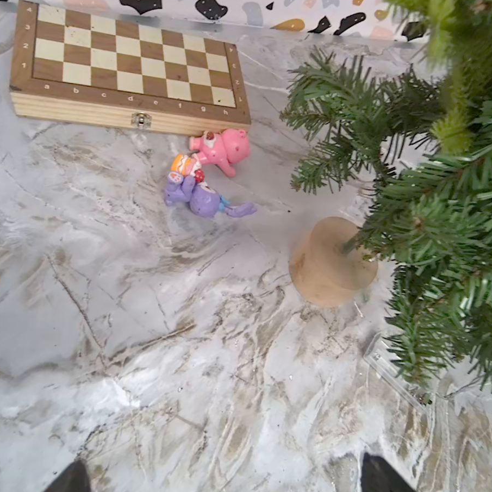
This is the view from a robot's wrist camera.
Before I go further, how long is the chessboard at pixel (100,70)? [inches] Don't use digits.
nine inches
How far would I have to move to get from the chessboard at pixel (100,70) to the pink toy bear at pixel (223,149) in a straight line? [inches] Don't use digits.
six inches
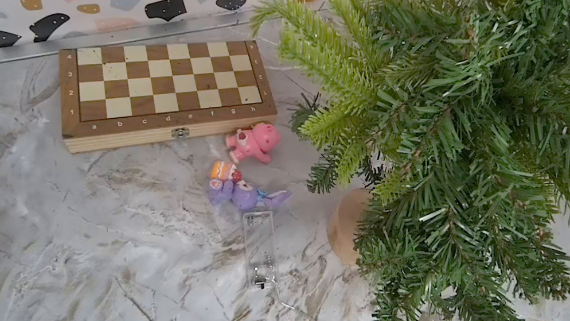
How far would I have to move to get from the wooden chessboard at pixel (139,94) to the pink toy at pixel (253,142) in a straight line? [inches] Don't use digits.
six inches
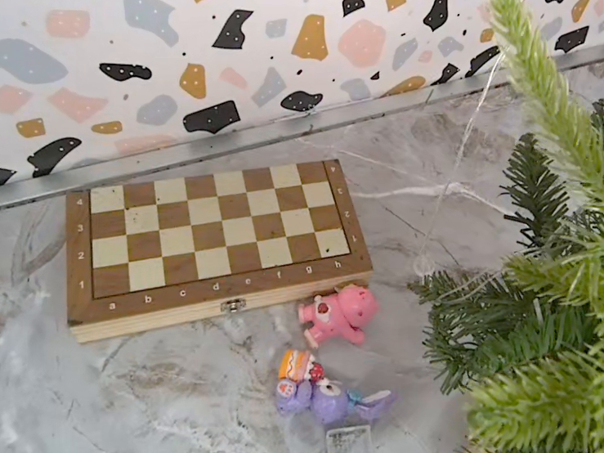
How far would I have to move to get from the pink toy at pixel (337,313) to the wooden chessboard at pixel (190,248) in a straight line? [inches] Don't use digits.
five inches
